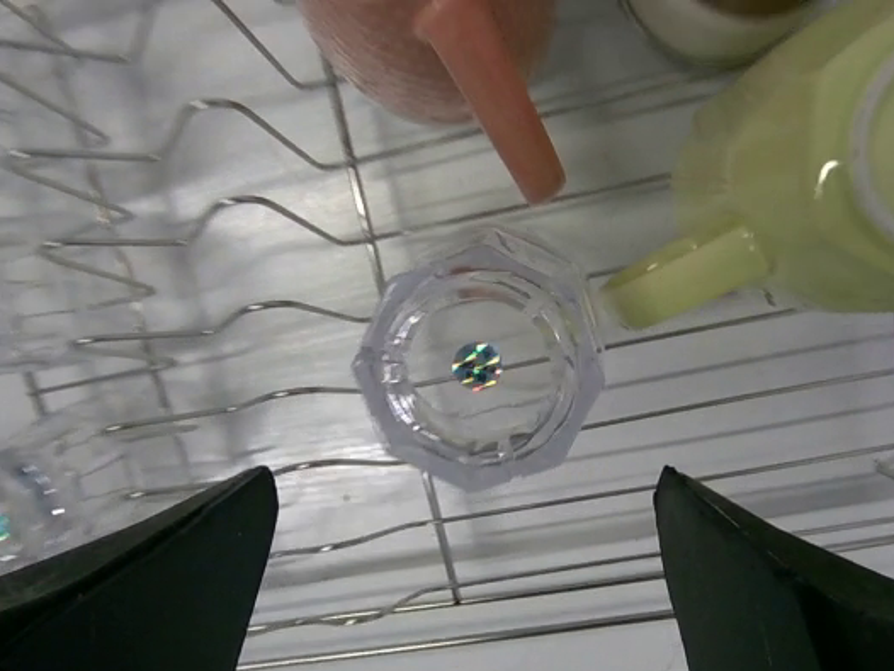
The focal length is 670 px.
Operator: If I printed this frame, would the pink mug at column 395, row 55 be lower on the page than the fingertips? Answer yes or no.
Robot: No.
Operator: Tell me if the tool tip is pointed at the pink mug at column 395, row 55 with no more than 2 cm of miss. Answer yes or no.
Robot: No.
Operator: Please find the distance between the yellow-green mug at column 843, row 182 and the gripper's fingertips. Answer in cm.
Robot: I estimate 10.4 cm.
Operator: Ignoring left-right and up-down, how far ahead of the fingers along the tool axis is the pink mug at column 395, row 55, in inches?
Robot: About 4.1 in along the axis.
